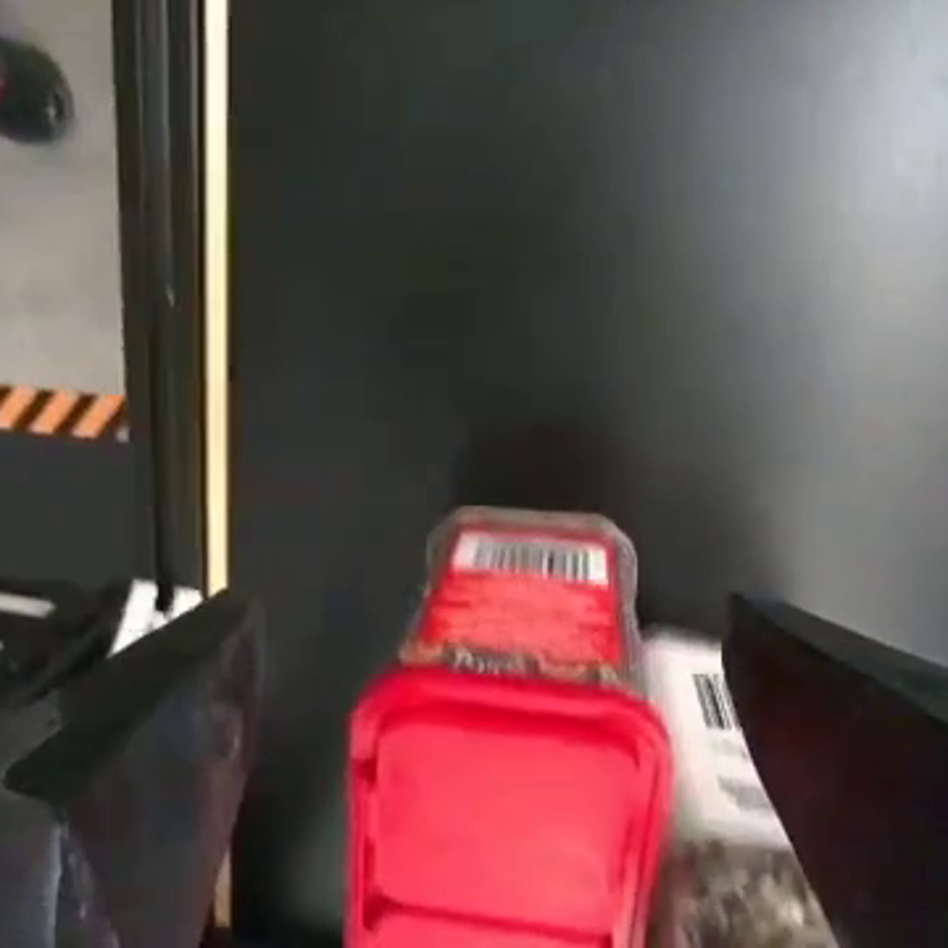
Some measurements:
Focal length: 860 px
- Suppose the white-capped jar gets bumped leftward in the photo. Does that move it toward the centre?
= yes
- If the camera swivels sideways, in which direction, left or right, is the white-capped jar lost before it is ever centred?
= left
